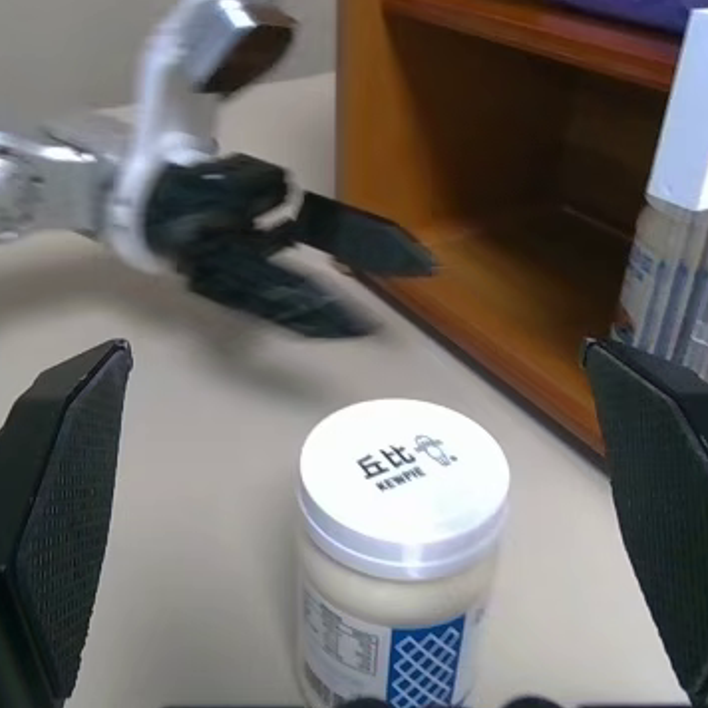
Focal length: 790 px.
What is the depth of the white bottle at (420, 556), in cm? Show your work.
Actual size ≈ 5.2 cm
Edges: (298, 555), (495, 557)
Size in the image = √((495 - 298)² + (557 - 555)²) = 197 px
Depth = focal length · actual size / size in the image = 790 · 5.2 / 197 = 20.9 cm
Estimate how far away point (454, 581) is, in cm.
19.8
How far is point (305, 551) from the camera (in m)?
0.214
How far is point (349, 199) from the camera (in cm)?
43.7
